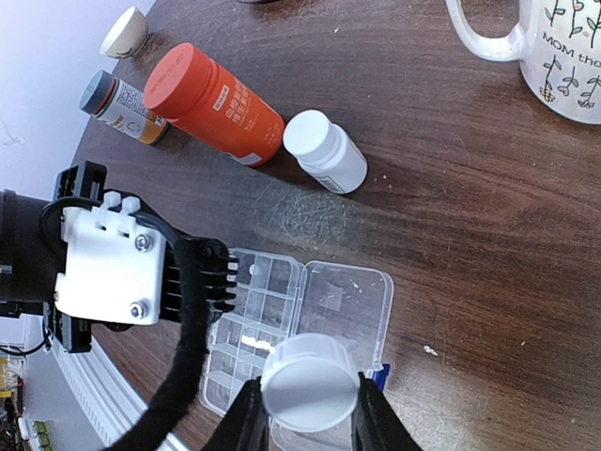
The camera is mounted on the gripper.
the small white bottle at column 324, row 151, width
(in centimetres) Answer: Roughly 3.3 centimetres.
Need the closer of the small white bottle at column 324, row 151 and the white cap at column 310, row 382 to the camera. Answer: The white cap.
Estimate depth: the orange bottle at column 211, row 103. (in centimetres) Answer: Roughly 18.9 centimetres.
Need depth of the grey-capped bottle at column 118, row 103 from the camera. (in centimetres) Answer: Roughly 29.3 centimetres.
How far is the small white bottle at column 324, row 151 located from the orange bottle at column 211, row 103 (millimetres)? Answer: Roughly 82 millimetres.
